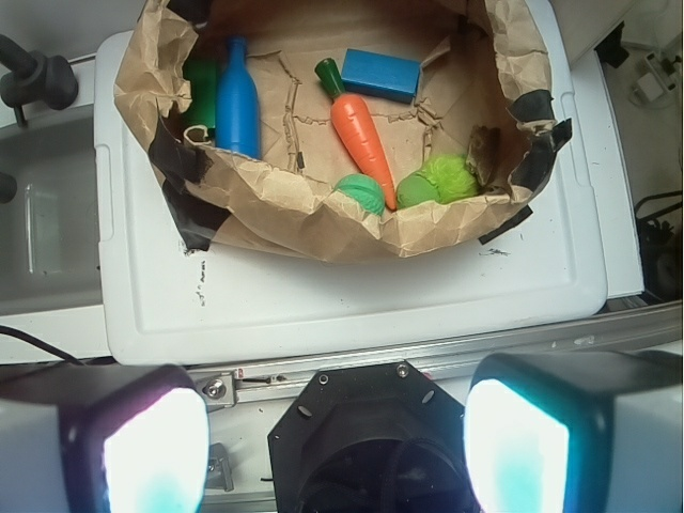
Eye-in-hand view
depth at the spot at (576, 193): 11 inches
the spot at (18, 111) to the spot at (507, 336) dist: 18 inches
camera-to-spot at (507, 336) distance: 11 inches
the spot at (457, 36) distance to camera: 11 inches
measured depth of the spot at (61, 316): 11 inches
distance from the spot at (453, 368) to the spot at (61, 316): 13 inches
